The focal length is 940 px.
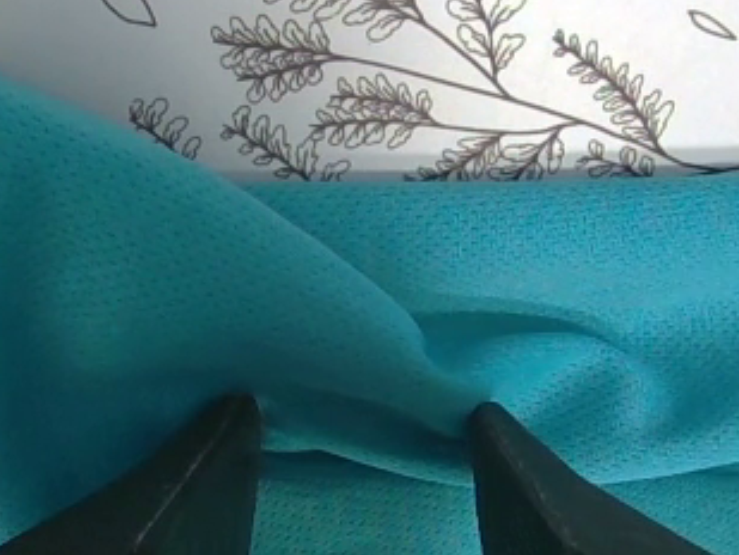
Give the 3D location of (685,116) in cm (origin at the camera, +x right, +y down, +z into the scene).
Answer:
(4.8, -2.5, 14.4)

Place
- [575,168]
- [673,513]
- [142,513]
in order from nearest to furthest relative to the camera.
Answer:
[142,513] < [575,168] < [673,513]

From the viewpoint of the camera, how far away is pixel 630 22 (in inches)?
5.29

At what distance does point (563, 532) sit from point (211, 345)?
57 mm

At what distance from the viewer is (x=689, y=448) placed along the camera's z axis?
0.507ft

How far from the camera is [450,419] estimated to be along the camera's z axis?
14.3cm

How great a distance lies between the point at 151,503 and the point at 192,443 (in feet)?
0.073

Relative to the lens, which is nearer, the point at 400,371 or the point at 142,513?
the point at 142,513

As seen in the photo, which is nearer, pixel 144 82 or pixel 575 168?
pixel 144 82

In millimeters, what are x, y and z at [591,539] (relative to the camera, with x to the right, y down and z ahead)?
(21, 25, 88)

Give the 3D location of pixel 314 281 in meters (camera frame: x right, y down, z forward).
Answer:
(-0.007, 0.001, 0.125)

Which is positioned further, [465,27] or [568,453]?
[568,453]

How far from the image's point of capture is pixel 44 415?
0.126 m

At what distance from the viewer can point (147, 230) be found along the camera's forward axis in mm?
117

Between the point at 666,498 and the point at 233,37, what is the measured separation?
10.8 cm

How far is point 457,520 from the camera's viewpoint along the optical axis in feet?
0.504

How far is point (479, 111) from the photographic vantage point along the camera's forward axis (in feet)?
0.445

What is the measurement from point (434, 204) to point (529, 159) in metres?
0.017

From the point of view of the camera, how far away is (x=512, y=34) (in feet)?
0.431

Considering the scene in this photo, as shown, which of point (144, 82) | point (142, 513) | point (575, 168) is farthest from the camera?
point (575, 168)

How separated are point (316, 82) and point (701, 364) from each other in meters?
0.079

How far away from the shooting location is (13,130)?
4.35 inches

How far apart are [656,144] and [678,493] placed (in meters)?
0.063
